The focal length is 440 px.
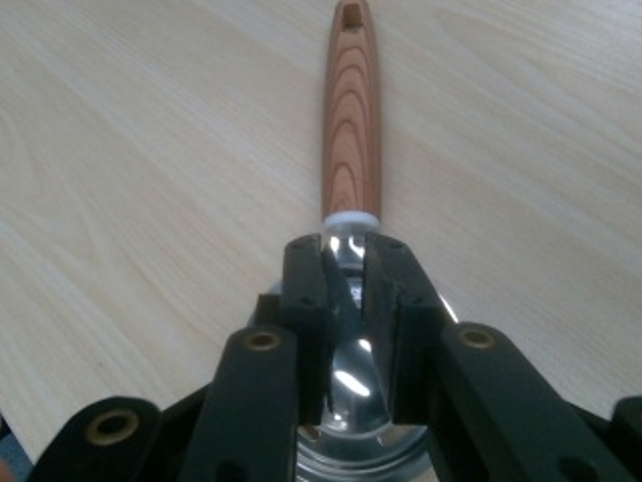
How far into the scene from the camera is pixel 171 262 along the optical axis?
183mm

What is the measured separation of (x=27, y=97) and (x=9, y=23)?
69 mm

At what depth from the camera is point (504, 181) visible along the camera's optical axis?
17.9 centimetres

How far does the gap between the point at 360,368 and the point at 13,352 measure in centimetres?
15.4

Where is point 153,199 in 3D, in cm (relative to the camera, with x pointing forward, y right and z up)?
(19.6, -7.7, 1.9)

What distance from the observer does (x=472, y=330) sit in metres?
0.076

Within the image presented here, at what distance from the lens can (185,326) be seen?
0.172 m

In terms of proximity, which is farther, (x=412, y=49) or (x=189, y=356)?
(x=412, y=49)

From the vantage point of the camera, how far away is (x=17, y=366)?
174 millimetres

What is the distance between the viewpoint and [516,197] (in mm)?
176

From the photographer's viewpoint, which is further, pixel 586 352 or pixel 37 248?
pixel 37 248

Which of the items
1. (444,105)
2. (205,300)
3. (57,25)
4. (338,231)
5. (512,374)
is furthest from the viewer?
(57,25)

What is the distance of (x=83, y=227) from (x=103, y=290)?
34 mm

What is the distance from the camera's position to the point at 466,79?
200 mm

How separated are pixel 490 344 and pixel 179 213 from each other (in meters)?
0.153

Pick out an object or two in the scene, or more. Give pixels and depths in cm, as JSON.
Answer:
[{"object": "wooden handle", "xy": [352, 111], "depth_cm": 17.8}]

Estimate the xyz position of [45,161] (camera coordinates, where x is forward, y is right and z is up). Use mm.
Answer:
(214, -140, 40)

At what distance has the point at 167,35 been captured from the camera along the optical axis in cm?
23.7
